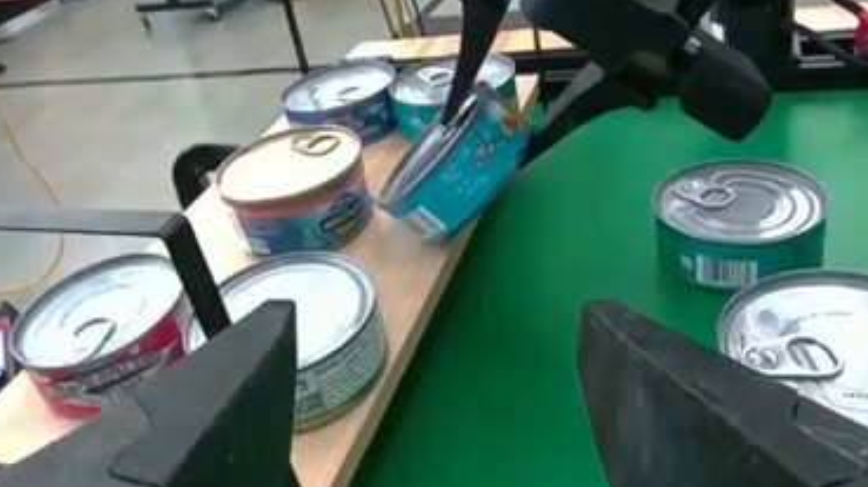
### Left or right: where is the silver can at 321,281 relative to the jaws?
left

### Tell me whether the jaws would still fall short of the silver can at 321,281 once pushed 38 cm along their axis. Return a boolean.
false

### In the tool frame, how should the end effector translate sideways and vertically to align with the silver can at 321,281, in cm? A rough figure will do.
left 3 / down 10

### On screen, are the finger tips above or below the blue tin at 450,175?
below

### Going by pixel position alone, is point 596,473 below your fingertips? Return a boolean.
true

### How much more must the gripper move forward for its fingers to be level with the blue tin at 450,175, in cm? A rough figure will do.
25

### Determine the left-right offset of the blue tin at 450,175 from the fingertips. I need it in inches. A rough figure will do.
right 1

